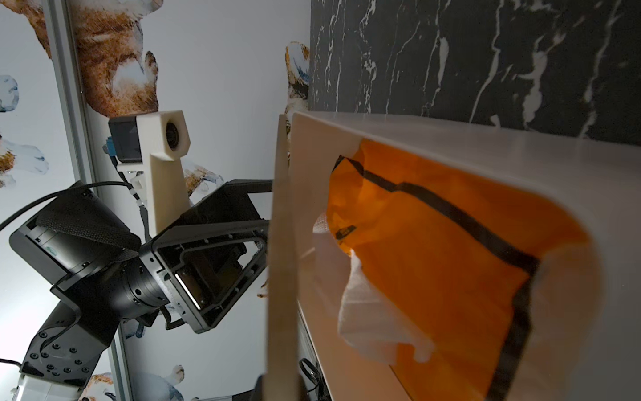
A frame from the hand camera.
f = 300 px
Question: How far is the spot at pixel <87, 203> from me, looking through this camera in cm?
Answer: 23.6 centimetres

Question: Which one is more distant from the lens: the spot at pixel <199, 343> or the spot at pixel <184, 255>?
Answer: The spot at pixel <199, 343>

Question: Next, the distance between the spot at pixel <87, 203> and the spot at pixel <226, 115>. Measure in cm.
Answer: 37.1 centimetres

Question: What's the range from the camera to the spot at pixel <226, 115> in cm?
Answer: 57.3 centimetres

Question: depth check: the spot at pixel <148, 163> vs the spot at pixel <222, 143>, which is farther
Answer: The spot at pixel <222, 143>

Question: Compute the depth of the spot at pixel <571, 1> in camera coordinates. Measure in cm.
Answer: 14.6 centimetres

